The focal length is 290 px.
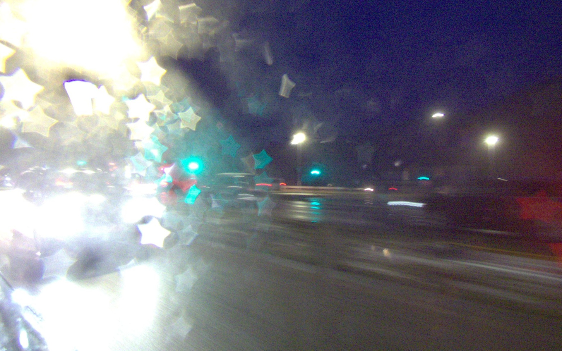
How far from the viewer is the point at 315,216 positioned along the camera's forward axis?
1083 centimetres

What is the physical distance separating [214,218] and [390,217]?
20.7 ft

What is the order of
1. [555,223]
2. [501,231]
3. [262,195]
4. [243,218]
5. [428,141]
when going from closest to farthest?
[555,223] < [501,231] < [243,218] < [262,195] < [428,141]

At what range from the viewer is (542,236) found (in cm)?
641

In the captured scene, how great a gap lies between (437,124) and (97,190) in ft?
102

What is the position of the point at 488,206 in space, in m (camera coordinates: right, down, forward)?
(5.01, 0.73, 6.91)

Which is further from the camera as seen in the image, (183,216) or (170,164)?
(170,164)

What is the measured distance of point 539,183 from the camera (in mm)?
6474

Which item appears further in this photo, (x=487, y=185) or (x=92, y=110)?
(x=92, y=110)

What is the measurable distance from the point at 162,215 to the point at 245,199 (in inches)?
154

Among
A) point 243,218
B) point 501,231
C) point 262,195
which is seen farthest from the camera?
point 262,195

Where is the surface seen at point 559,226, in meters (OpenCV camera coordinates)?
(5.89, 1.05, 6.09)

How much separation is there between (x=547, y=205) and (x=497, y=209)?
2.82 ft

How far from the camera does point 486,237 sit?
6.96m

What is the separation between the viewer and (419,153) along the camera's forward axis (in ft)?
101

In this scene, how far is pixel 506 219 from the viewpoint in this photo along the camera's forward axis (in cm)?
666

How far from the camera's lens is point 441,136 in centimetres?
3123

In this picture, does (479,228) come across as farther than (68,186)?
No

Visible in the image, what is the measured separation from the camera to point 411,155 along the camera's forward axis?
31185 mm

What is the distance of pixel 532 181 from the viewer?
277 inches

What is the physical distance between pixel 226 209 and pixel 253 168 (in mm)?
59534

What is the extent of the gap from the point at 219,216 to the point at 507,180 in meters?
8.32

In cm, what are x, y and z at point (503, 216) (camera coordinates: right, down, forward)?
(522, 95, 672)
